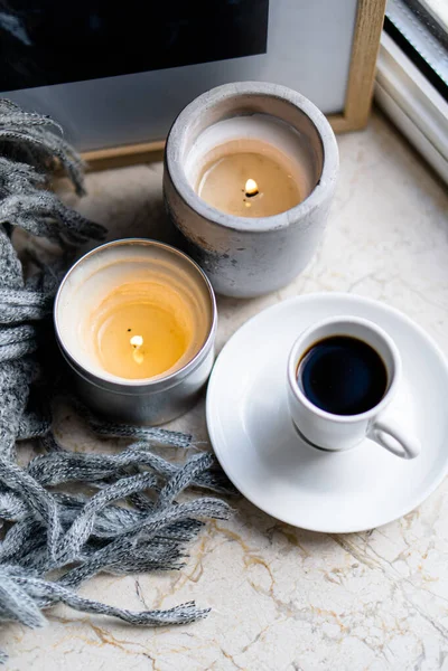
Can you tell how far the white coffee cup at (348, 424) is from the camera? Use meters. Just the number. 0.680
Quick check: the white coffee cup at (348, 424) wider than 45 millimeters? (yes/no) yes
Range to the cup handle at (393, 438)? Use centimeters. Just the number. 69.2
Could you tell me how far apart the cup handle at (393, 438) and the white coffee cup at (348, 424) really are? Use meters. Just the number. 0.029
